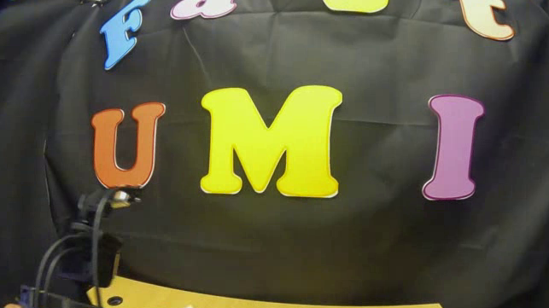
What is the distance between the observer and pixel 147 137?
0.749 metres

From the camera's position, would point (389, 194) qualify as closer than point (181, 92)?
Yes

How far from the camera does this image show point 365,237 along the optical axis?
63.9cm

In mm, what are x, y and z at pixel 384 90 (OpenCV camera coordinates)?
(264, -192, 630)

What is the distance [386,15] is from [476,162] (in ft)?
1.741

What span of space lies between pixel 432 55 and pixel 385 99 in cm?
21.3

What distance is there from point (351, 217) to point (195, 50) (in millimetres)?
693

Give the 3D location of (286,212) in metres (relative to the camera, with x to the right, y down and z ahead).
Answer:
(0.029, 0.170, 0.678)

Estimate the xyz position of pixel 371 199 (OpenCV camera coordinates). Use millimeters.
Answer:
(241, 123, 633)

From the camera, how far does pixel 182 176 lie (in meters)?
0.729

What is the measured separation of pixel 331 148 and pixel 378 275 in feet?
1.373

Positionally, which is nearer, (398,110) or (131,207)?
(398,110)

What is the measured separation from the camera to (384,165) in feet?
2.051

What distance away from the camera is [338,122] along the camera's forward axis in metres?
0.649

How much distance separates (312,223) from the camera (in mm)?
665

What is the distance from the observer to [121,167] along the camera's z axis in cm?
76.8

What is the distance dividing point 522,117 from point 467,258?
20.09 inches

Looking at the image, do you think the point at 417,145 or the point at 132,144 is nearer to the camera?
the point at 417,145

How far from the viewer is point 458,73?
583 millimetres

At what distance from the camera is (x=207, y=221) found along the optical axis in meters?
0.718

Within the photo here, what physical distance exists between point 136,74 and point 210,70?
0.881 feet
